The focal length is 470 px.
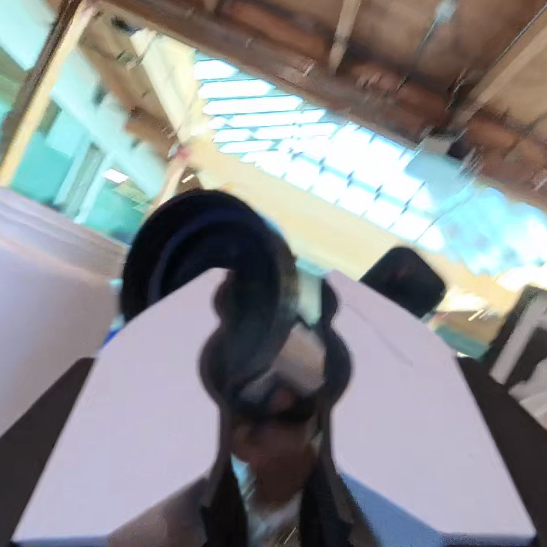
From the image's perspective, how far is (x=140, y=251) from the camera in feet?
0.545

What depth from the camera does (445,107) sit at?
450.8 centimetres

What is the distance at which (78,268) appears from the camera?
7.19 inches

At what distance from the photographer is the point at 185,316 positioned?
10.5 cm

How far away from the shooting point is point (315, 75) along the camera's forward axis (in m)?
4.570

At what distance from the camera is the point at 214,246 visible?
0.166 m

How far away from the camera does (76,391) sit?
0.279ft

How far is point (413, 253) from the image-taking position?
11.29 inches

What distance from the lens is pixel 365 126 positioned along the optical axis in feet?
15.167
